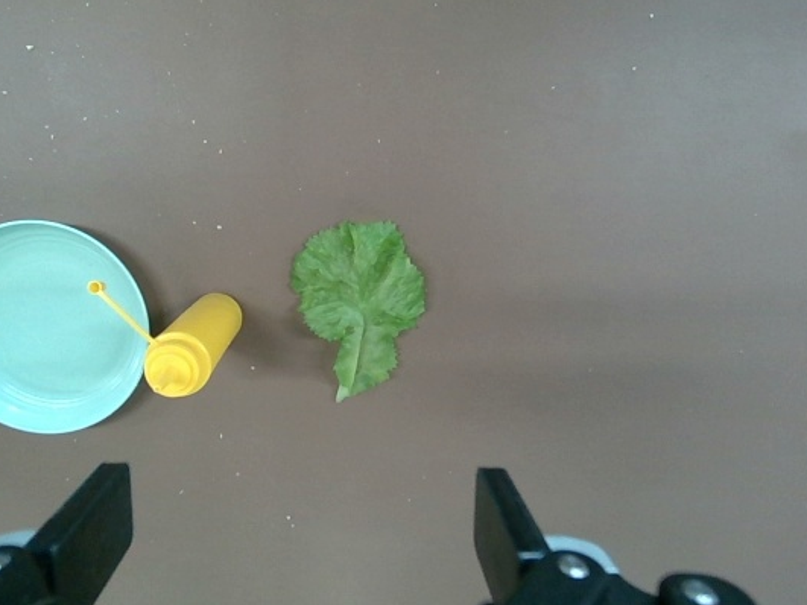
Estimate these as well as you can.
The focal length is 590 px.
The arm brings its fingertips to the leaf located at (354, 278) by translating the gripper 2.1 cm to the right, 0.6 cm up and 37.3 cm forward.
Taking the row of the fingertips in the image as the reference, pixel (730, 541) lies below it.
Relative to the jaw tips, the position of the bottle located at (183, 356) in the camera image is higher.
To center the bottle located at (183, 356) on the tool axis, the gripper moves 9.9 cm to the left and 2.8 cm down.
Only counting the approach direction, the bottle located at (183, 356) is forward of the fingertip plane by 23.6 cm.
